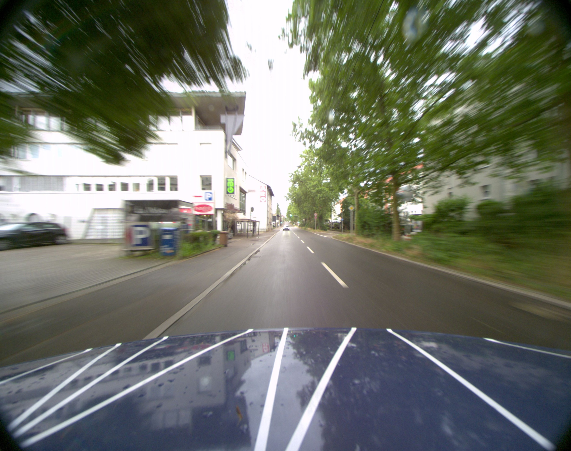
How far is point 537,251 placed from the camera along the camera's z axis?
4.96 meters

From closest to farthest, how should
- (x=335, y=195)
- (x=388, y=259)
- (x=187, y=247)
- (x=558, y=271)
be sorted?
1. (x=558, y=271)
2. (x=388, y=259)
3. (x=187, y=247)
4. (x=335, y=195)

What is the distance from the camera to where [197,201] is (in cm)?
1363

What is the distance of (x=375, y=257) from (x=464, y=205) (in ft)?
37.2

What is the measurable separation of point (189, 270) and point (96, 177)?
69.5 feet

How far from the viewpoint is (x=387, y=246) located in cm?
1188

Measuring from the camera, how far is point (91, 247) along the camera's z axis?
1228 cm

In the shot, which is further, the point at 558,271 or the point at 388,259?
the point at 388,259

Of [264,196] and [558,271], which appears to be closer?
[558,271]

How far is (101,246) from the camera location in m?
12.9

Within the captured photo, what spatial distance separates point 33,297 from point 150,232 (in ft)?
13.8

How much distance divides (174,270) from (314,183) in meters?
29.1

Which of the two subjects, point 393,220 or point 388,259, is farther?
point 393,220

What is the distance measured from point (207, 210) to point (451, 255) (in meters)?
13.1

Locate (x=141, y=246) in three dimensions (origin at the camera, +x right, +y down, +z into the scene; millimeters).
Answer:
(-6173, 796, 8522)

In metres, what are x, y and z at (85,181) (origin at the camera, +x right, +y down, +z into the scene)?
(-21.85, -4.98, 21.80)

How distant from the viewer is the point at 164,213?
8.45 m

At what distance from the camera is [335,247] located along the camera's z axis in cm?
1428

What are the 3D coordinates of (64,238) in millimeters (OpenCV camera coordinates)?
(-14068, 683, 12722)

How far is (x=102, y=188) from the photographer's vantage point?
2378cm

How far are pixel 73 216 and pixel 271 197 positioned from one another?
38407mm

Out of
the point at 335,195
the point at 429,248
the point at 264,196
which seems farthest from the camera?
the point at 264,196

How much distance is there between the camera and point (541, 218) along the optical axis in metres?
4.74
